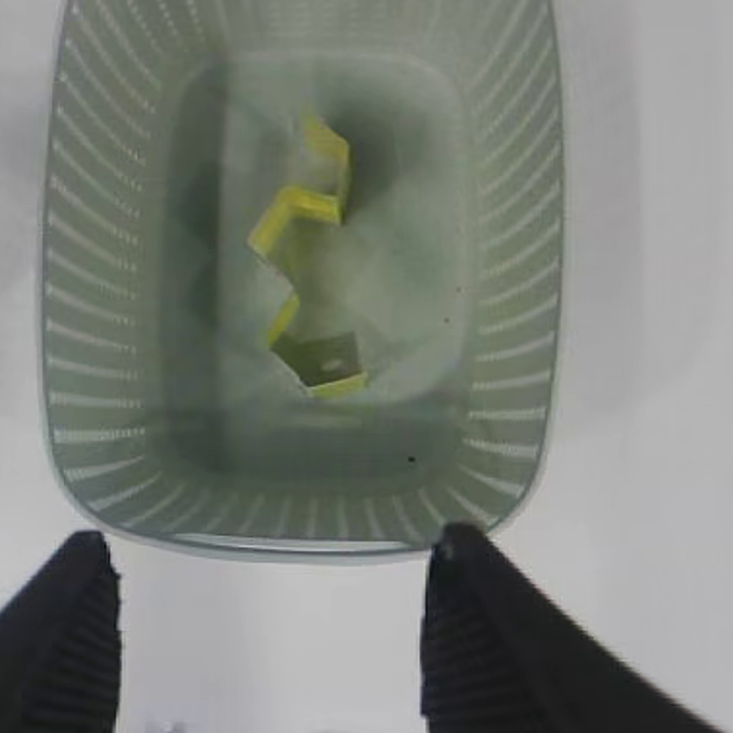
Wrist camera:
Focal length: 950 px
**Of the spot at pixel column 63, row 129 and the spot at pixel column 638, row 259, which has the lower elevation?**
The spot at pixel column 638, row 259

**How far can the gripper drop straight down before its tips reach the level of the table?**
Roughly 24.6 centimetres

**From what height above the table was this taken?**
Roughly 36.8 centimetres

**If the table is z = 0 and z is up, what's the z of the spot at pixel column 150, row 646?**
Roughly 0.0 centimetres

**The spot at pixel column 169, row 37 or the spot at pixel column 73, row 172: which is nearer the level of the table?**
The spot at pixel column 169, row 37

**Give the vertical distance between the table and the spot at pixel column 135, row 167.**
Roughly 2.4 centimetres

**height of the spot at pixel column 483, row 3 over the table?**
Roughly 5.2 centimetres

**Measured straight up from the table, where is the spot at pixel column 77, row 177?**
Roughly 7.0 centimetres

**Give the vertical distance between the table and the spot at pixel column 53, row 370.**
Roughly 8.9 centimetres

